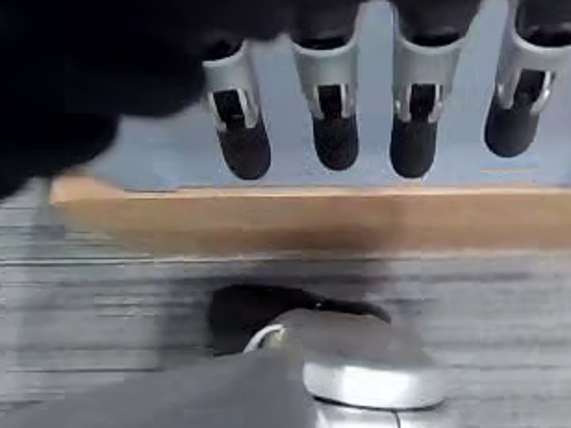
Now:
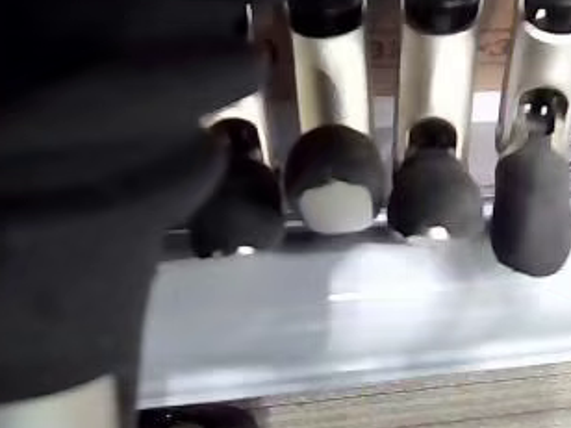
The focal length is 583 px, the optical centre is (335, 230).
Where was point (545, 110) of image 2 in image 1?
moved
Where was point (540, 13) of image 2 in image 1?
on the gripper
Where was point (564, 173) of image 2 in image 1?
moved
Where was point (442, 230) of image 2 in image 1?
moved
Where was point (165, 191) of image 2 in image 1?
on the gripper
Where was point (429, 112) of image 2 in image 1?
moved
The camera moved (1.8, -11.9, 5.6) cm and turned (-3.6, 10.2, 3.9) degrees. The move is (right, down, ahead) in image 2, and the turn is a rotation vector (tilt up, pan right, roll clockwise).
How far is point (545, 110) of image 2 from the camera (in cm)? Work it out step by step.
Match in image 1: it moved, so can't triangulate
Depth by eye ≈ 12.5 cm
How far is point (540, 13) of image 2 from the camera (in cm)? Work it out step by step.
Match in image 1: it moves with the camera, so can't triangulate
Depth by eye ≈ 11.2 cm
